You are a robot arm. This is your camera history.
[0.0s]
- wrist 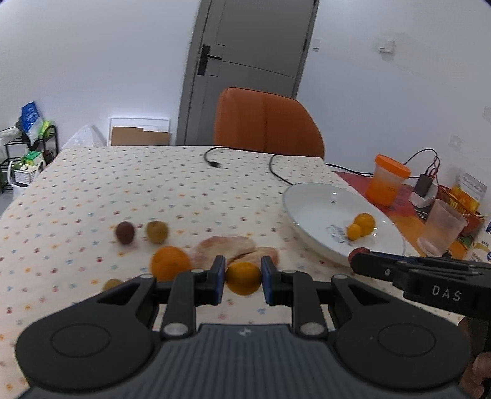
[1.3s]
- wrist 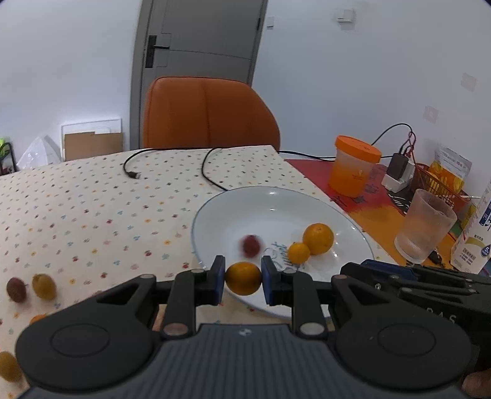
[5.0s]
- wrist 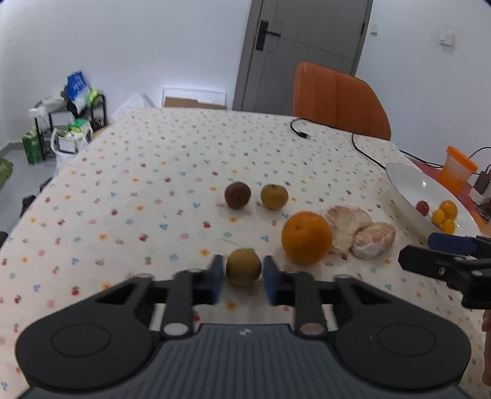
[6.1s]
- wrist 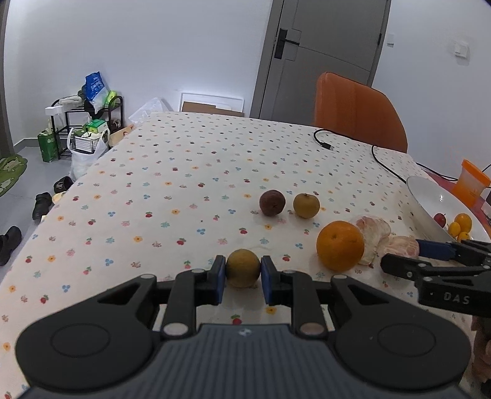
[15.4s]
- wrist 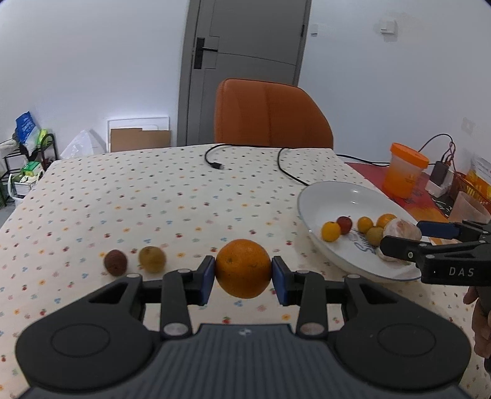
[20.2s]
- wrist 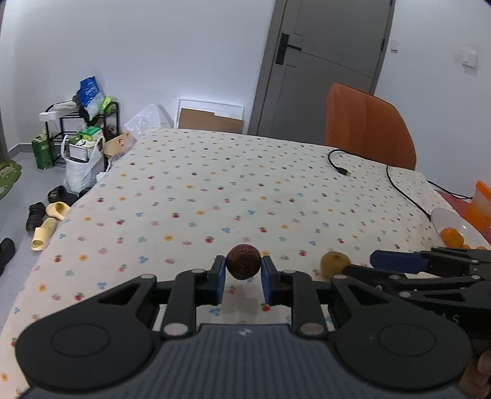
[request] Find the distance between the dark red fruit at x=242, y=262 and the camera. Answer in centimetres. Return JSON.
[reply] {"estimate_cm": 14.1}
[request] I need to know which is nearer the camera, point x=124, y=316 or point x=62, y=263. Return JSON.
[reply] {"estimate": "point x=124, y=316"}
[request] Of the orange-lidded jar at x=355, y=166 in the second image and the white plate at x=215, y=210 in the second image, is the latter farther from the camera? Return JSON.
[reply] {"estimate": false}
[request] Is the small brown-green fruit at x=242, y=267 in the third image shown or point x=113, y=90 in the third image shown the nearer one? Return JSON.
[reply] {"estimate": "small brown-green fruit at x=242, y=267 in the third image shown"}
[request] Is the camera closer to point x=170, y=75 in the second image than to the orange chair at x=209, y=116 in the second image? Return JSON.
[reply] {"estimate": false}
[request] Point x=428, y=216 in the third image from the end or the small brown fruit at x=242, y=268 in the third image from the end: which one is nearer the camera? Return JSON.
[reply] {"estimate": "small brown fruit at x=242, y=268 in the third image from the end"}
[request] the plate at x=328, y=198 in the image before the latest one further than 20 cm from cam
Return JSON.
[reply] {"estimate": true}
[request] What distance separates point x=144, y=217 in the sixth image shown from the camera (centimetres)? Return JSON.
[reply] {"estimate_cm": 21.6}
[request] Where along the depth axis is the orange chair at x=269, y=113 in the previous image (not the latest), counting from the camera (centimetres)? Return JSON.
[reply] {"estimate_cm": 70.6}
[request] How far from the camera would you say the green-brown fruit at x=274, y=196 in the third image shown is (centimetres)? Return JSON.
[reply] {"estimate_cm": 22.8}
